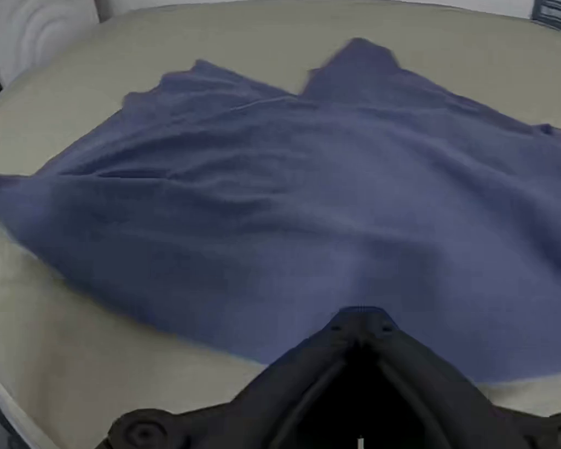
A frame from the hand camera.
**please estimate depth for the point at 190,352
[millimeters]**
Around 178 mm.

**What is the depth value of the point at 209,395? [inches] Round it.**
6 in, roughly.

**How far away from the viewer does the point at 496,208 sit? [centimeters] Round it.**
Maybe 19 cm.

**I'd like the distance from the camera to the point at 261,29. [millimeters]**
Approximately 583 mm.

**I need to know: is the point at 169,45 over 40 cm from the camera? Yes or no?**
Yes.

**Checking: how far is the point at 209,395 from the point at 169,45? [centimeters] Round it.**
Roughly 68 cm.

